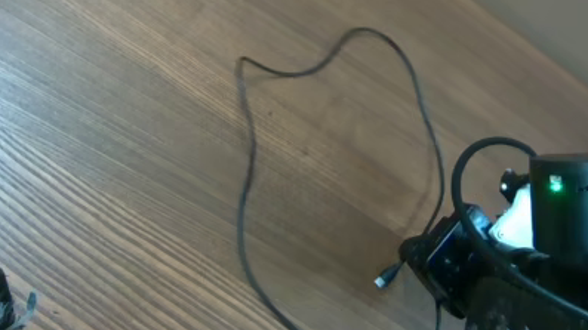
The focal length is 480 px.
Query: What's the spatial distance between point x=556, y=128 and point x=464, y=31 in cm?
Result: 17.5cm
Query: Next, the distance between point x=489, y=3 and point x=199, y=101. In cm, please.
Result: 47.3cm
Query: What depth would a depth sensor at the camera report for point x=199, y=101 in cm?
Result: 44.0cm
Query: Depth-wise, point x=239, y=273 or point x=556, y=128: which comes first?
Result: Point x=239, y=273
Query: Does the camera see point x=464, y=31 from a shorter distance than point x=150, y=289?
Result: No
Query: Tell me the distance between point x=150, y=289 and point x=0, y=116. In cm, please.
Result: 18.1cm
